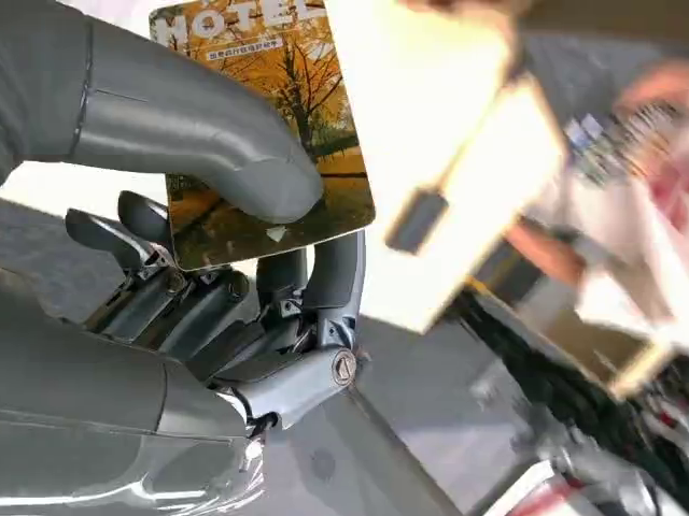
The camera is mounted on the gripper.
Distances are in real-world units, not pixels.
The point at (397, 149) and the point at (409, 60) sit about 78 mm from each other.
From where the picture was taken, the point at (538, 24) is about 374 mm away.
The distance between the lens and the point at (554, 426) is 1759 mm.
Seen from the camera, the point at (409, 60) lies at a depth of 367 mm.
